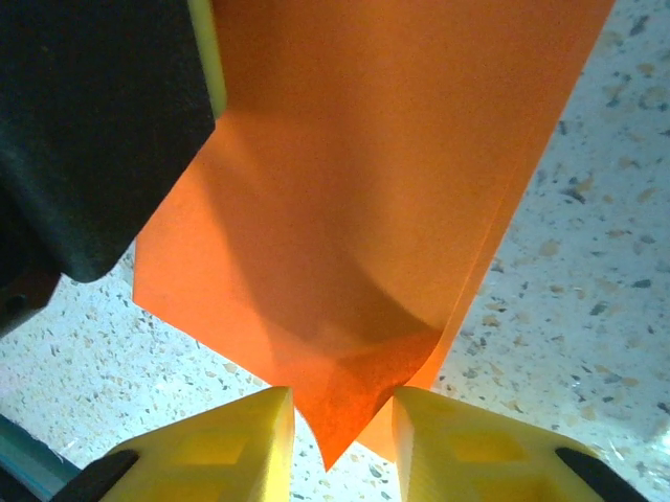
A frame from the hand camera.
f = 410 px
Need the farther of the paper @ (356, 187) and the spot at (631, 35) from the camera. Answer in a sentence.
The paper @ (356, 187) sits farther back.
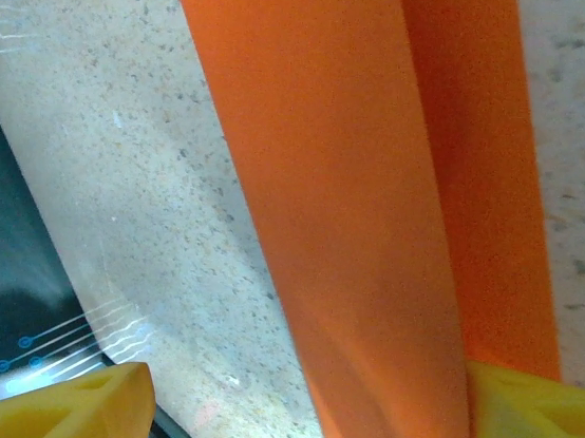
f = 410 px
Need the farther of the paper @ (355, 236) and the spot at (425, 18) from the camera. Answer in a sentence.
The paper @ (355, 236) sits farther back.
